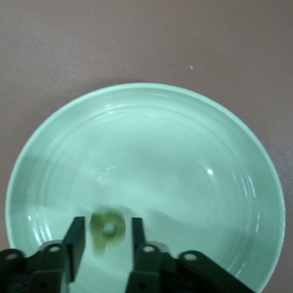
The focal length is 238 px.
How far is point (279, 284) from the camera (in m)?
0.198
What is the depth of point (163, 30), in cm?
17.6
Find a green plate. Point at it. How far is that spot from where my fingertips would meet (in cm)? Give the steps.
Where the fingertips would meet: pixel (107, 239), depth ≈ 16.4 cm
Green plate: pixel (194, 153), depth ≈ 17.9 cm
Ahead = object depth − fingertip depth = 17.9 − 16.4 = 1.5 cm
Right of the fingertips ≈ 6.5 cm
Down from the fingertips ≈ -6.0 cm
Straight-line distance = √(ahead² + right² + down²) = √(1.5² + 6.5² + (-6.0)²) = 9.0 cm
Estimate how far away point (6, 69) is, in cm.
18.7
